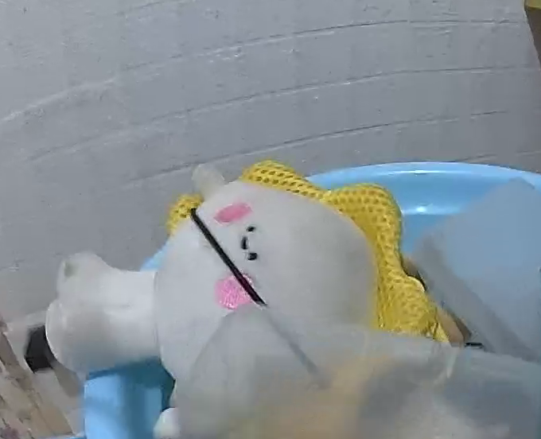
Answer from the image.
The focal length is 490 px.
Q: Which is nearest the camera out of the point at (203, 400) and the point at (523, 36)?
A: the point at (203, 400)
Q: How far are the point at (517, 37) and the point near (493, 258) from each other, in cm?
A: roughly 64.5 cm
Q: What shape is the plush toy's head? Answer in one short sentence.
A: Its head is rounded.
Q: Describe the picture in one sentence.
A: A white plush toy with pink cheeks and a yellow mesh trim lies in a light blue plastic container in front of a gray wall, with translucent plastic items around it.
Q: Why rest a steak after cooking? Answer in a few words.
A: To keep its juices in
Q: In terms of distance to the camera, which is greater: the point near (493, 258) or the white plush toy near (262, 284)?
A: the point near (493, 258)
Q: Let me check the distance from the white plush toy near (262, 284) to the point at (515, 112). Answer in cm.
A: roughly 72.4 cm
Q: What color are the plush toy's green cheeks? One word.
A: Pink
